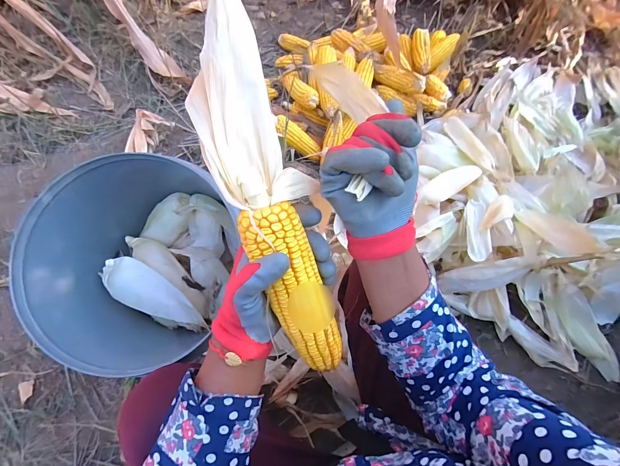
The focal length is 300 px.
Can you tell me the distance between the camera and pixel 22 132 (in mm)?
861

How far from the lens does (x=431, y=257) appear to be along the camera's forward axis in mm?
699

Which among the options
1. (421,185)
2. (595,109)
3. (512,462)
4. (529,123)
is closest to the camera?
(512,462)

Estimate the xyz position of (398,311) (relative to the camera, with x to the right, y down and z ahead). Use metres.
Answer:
(0.086, 0.076, 0.287)

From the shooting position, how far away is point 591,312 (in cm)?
71.9

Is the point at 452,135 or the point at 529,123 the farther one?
the point at 529,123

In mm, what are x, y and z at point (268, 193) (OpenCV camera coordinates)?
(-36, -34, 252)

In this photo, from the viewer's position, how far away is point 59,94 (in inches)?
37.05

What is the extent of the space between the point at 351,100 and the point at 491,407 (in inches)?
12.97

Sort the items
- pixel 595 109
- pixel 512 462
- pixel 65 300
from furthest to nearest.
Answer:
pixel 595 109, pixel 65 300, pixel 512 462

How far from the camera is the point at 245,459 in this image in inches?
11.26

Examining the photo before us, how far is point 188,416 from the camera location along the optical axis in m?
0.27

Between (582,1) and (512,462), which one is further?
(582,1)

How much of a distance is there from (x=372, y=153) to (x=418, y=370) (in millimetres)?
223

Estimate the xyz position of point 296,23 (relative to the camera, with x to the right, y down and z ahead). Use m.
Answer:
(-0.051, -0.789, 1.113)

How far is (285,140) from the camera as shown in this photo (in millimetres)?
806

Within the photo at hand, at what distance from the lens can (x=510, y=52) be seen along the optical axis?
118.6cm

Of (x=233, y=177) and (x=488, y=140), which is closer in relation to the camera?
(x=233, y=177)

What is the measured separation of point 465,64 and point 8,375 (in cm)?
166.8

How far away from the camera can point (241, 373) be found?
28.4cm

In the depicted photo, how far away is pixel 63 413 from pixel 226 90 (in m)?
0.86

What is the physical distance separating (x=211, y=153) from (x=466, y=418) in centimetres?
33.2

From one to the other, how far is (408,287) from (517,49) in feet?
4.52
